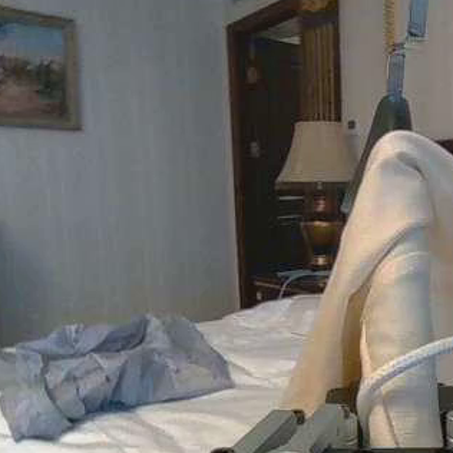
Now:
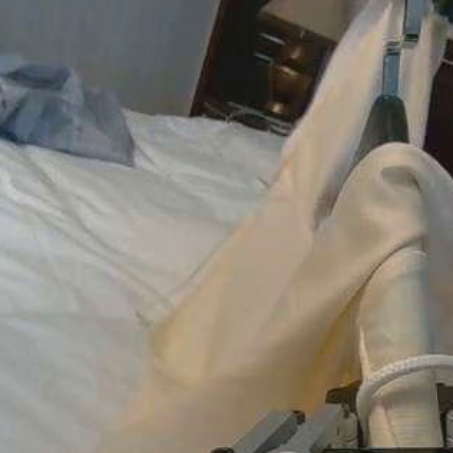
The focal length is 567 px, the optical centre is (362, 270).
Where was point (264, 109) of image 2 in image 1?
[310, 266]
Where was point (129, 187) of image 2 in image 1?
[245, 413]
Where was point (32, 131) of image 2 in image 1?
[137, 392]
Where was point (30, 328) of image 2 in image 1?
out of view
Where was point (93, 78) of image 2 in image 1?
[147, 296]
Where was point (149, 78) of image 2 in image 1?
[195, 276]
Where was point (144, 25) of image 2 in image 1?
[175, 233]
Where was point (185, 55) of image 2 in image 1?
[219, 244]
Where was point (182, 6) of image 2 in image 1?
[203, 204]
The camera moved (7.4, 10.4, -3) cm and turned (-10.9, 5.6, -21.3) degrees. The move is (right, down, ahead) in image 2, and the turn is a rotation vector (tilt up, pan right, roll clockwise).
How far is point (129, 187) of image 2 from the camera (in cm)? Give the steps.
Same point in image 1: (245, 413)
Lens distortion: small
Corrected for the turn = (245, 413) rotated by (10.9, -5.6, 21.3) degrees = (165, 245)
Shift in y = 245 - 187 = 58 px
Pixels from centre = 245 - 270 = -25 px
Depth = (focal length * move down - pixels from centre * move ahead) / shift = (567 * 10.4 - (-25) * (-3)) / 58 = (5896.8 - 75) / 58 = 5821.8 / 58 = 100.4 cm
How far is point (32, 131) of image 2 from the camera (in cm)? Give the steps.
Same point in image 1: (137, 392)
Lens distortion: too large to triangulate
Depth ~ 101.6 cm
